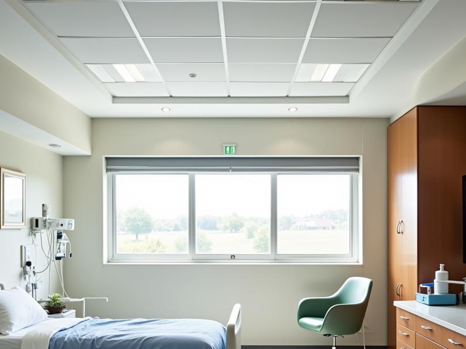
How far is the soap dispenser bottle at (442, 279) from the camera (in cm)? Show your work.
Edge pixels: (441, 263), (441, 294)
Real span ≈ 24.6 cm
Apparent span = 294 - 263 = 31 px
Focal length ≈ 480 px
Distance from the camera = focal length · real span / apparent span = 480 · 24.6 / 31 = 380.9 cm
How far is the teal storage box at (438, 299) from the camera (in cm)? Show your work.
Edge pixels: (415, 299), (457, 300)
Real span ≈ 32.4 cm
Apparent span = √((457 - 415)² + (300 - 299)²) = 42 px
Distance from the camera = focal length · real span / apparent span = 480 · 32.4 / 42 = 370.3 cm
